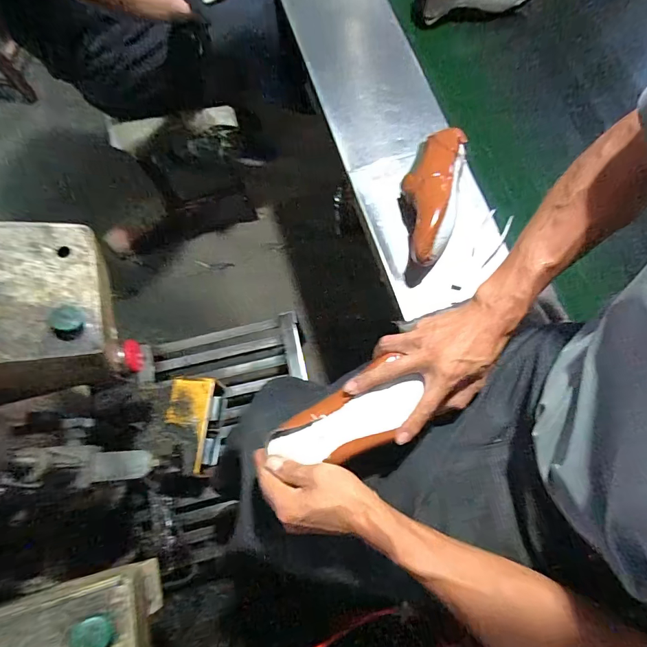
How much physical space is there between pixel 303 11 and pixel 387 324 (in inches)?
34.79

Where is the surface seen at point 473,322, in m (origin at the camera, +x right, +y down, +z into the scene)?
(0.169, 0.000, 0.443)

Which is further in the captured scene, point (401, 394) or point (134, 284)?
point (134, 284)

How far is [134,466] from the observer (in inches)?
23.68

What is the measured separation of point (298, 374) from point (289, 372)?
28 millimetres

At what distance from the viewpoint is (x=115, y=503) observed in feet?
3.276

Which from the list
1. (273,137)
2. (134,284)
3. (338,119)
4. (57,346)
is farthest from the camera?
(134,284)

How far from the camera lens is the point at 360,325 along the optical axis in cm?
137.1

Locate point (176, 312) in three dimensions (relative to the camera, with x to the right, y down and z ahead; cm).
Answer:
(-56.2, -3.5, 163.1)

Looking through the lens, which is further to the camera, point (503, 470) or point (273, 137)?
point (273, 137)

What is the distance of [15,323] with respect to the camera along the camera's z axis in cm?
62.3

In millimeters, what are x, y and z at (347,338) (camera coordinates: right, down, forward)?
(86, 53, 1355)

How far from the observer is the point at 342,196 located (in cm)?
135.8

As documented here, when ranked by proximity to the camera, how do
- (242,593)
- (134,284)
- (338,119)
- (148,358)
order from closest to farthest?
1. (338,119)
2. (242,593)
3. (148,358)
4. (134,284)

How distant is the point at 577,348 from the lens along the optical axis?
1.347ft

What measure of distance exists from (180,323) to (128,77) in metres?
0.851

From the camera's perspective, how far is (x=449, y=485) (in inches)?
18.49

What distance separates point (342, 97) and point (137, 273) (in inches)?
42.36

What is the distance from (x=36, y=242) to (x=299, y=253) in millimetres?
844

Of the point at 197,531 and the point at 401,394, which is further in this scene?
the point at 197,531

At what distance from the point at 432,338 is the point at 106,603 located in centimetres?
52.5

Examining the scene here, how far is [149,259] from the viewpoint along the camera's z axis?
63.61 inches

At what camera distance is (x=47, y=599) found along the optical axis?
1.688 feet
